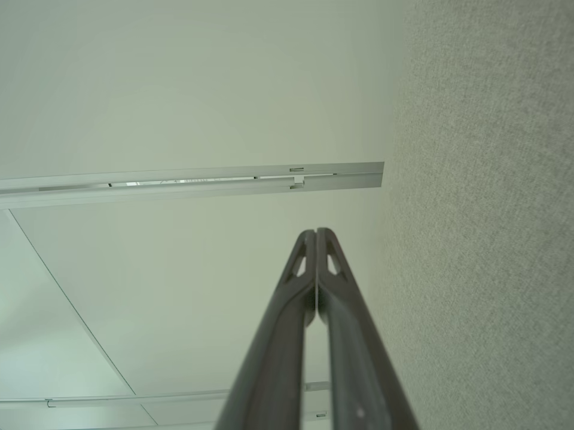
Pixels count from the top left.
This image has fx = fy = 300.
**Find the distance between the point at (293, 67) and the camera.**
62.2 cm.

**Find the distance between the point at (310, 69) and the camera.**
62.3 cm.

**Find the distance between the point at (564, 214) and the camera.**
12.5 cm.

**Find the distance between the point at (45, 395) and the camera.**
126.3 cm.

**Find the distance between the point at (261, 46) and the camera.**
60.3 cm.

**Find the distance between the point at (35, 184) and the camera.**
77.1 cm.

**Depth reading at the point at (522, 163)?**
14.7 cm.

